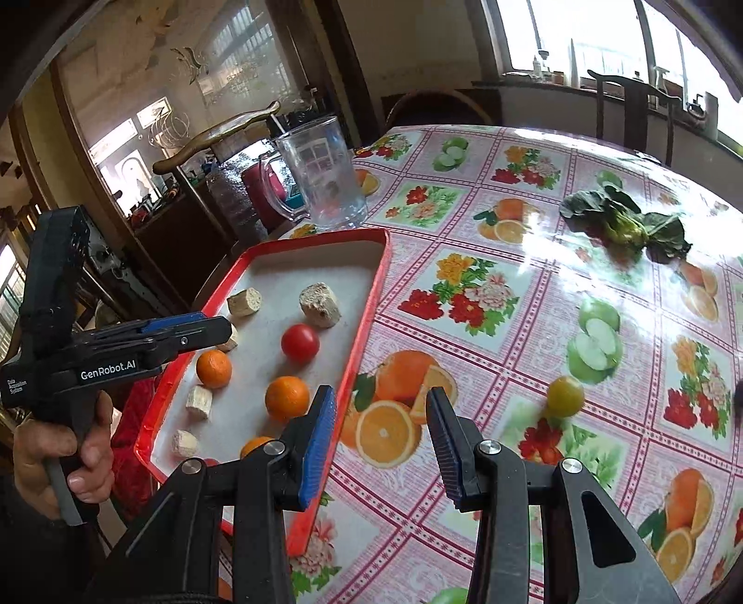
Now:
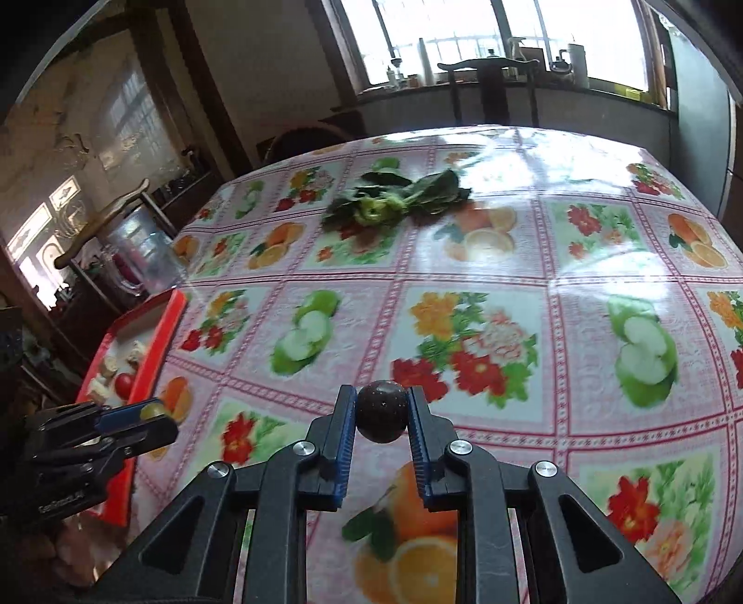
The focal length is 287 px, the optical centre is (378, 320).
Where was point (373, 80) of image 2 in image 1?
[515, 65]
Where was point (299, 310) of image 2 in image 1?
[581, 312]
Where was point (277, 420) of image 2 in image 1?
[588, 431]
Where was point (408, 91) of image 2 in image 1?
[553, 86]
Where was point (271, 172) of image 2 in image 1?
[474, 133]
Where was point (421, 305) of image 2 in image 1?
[677, 345]
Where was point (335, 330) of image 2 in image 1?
[624, 346]
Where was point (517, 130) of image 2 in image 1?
[701, 191]
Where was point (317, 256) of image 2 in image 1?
[575, 254]
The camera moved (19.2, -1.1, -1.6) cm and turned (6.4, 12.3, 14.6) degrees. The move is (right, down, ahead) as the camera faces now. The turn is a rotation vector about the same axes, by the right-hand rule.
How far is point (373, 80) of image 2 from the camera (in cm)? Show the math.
Same point in image 1: (515, 65)
Lens distortion: too large to triangulate
Depth by eye ≈ 121.8 cm
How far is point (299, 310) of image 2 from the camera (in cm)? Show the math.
Same point in image 1: (581, 312)
Lens distortion: too large to triangulate
Depth by eye ≈ 24.8 cm
